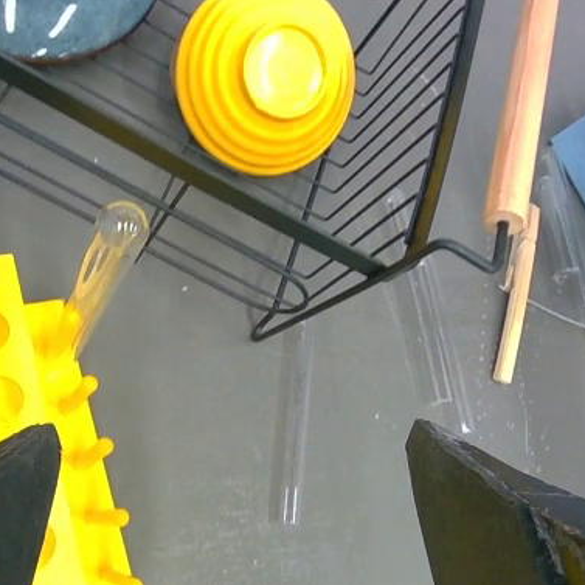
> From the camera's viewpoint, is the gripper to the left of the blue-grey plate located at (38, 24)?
No
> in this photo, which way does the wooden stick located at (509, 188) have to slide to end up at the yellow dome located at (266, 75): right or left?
Left
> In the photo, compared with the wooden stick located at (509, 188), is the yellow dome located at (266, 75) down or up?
Up
